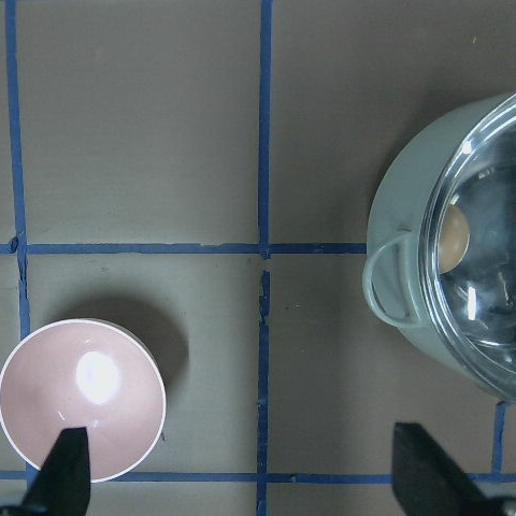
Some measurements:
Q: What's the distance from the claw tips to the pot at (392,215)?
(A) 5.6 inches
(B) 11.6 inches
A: B
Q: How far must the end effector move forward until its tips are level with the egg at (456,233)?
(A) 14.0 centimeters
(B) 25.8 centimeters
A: B
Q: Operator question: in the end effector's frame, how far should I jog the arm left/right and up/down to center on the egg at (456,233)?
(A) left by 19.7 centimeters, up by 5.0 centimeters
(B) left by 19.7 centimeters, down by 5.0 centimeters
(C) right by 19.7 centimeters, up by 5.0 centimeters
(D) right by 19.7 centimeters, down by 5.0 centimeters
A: C
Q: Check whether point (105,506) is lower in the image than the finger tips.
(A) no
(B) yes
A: B
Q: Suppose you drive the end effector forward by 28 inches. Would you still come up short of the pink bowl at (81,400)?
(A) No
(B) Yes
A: A
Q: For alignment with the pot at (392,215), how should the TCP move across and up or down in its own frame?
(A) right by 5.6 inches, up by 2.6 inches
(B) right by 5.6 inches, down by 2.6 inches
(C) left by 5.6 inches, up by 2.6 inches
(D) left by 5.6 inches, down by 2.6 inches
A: A
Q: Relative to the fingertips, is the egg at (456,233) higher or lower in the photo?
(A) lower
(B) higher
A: B
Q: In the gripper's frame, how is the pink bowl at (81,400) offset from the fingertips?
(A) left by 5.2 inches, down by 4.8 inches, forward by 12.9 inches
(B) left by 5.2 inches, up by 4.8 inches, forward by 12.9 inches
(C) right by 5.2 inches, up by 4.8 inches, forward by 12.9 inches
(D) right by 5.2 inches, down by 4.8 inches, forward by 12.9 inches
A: A
